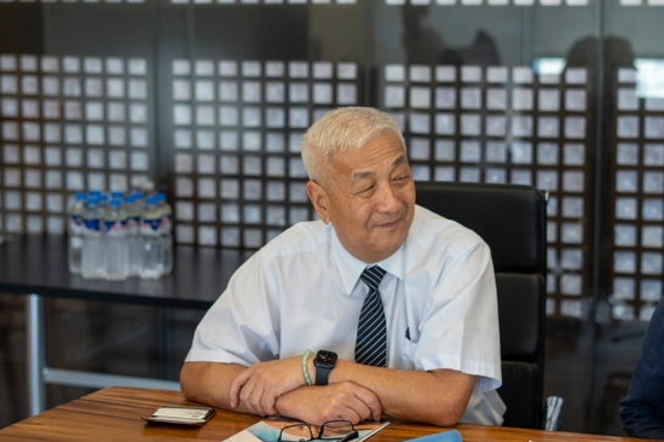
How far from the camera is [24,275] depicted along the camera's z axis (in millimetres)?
3942

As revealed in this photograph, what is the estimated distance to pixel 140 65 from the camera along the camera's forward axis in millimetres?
4460

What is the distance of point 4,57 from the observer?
4.61 m

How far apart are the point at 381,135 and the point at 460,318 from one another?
1.30ft

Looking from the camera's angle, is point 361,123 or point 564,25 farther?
point 564,25

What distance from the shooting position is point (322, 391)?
228 centimetres

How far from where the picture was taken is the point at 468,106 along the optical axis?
4.12 m

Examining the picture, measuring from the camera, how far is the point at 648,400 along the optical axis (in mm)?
2517

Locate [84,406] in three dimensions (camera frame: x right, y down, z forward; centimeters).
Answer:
(-48, 36, 241)

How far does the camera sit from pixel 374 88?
166 inches

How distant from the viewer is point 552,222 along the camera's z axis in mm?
4118

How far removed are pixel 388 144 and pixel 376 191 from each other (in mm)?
107

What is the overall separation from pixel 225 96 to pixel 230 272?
26.1 inches

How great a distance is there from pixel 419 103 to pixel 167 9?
0.95m

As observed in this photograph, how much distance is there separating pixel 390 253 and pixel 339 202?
0.15 metres

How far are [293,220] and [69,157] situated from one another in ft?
2.88

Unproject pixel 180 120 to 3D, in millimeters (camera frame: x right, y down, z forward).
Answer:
(-530, -353, 4450)

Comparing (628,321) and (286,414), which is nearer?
(286,414)

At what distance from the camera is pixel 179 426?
7.47 ft

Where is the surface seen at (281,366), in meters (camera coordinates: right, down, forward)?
(-0.09, 0.27, 2.36)
